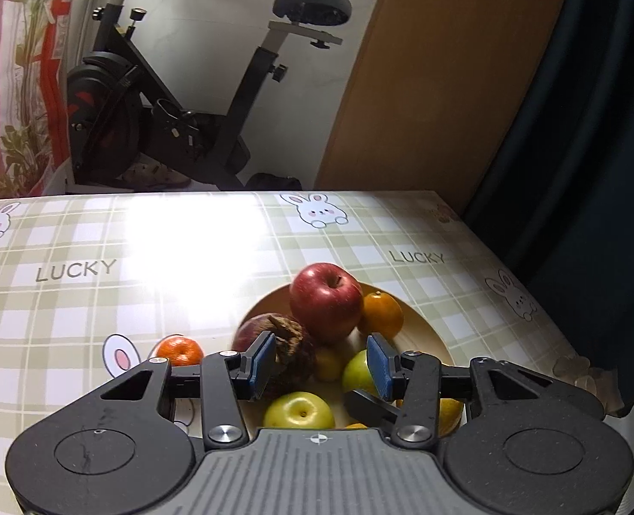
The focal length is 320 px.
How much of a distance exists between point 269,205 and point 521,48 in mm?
516

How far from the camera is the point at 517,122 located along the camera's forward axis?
46.9 centimetres

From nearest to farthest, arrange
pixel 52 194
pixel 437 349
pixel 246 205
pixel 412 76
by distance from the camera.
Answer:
1. pixel 437 349
2. pixel 246 205
3. pixel 412 76
4. pixel 52 194

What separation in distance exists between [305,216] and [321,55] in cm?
86.6

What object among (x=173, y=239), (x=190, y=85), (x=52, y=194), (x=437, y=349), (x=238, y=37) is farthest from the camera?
(x=190, y=85)

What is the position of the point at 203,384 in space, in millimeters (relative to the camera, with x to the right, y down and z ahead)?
(-32, 36, 81)

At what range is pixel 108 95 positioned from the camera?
77.9 centimetres

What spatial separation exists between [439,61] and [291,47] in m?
0.719

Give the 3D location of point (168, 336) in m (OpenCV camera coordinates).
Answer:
(-0.120, 0.064, 0.235)

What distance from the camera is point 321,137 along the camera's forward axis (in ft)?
3.909

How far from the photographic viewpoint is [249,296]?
289 millimetres

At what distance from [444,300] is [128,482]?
0.366 meters

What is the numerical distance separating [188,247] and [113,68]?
0.885 metres

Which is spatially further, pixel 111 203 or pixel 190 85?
pixel 190 85

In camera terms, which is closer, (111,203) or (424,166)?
(111,203)

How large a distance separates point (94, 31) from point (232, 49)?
0.616m

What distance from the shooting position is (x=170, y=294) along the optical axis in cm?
26.5

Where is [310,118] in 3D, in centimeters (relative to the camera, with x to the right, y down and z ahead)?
(-2.6, -52.9, 113.8)

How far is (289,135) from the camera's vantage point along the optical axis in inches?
46.70

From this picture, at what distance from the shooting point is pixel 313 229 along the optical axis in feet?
1.286

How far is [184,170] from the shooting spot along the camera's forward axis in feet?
3.263

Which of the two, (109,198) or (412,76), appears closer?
(109,198)

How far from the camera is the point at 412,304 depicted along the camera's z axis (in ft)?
1.107
